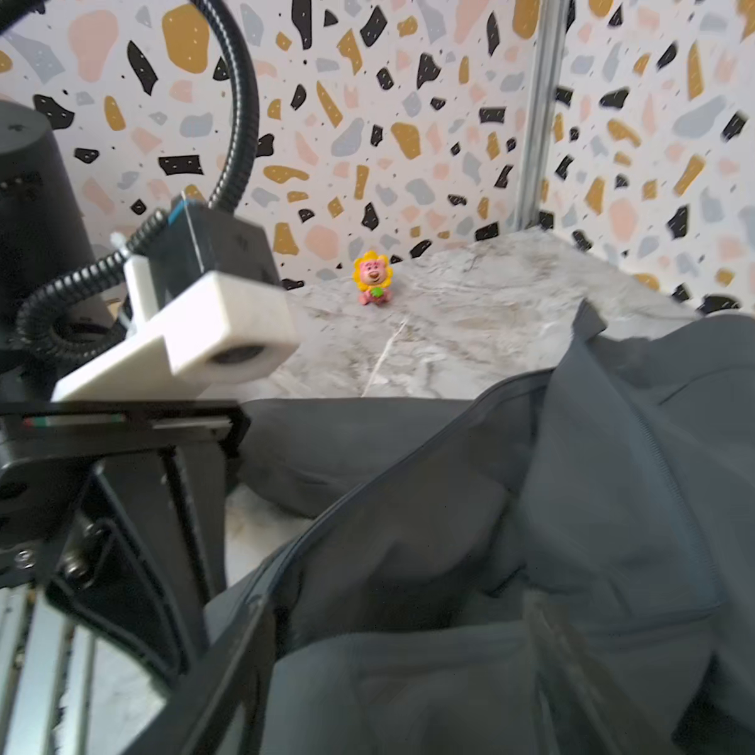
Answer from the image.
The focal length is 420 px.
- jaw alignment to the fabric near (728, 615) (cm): right: 18.5 / down: 12.9
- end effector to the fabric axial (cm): 8.8
